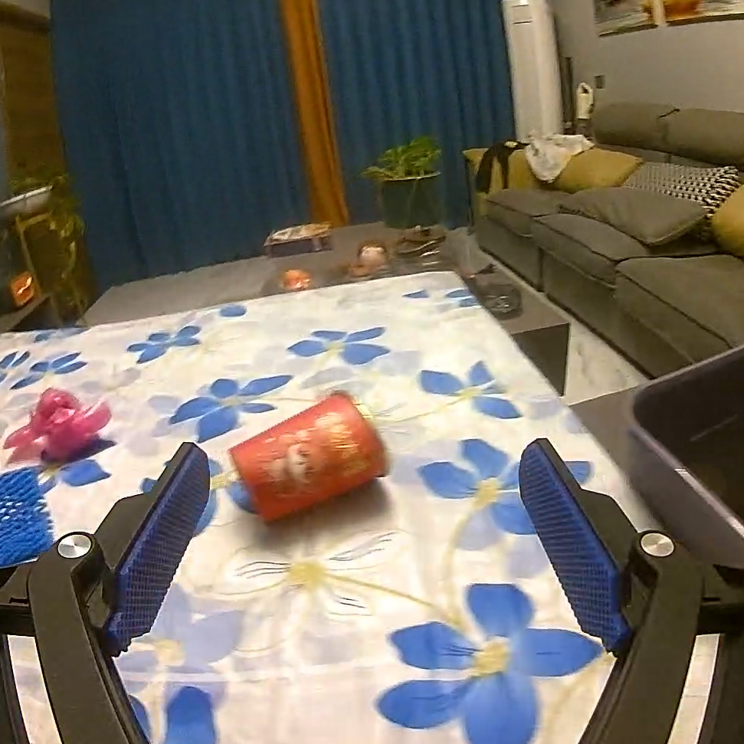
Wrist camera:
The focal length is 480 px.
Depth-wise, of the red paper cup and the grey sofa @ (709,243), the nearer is the red paper cup.
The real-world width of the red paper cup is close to fifty-six millimetres.
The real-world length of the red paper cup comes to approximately eighty-four millimetres.
